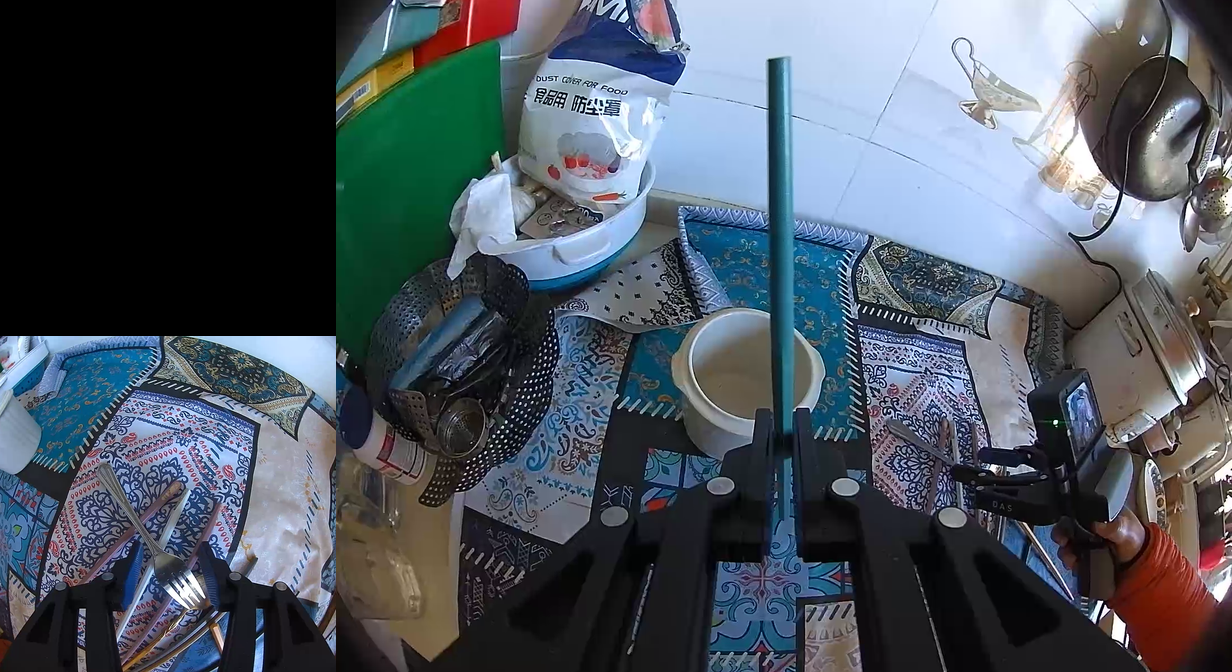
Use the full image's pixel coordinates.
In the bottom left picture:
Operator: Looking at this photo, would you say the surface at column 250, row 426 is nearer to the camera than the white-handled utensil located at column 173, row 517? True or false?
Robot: False
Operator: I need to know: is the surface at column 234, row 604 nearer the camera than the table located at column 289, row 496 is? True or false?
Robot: True
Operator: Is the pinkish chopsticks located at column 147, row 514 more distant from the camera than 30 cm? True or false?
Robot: False
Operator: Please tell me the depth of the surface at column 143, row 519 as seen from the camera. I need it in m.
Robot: 0.138 m
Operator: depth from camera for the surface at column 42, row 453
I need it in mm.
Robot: 153 mm
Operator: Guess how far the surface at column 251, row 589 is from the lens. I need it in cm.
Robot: 6.2 cm
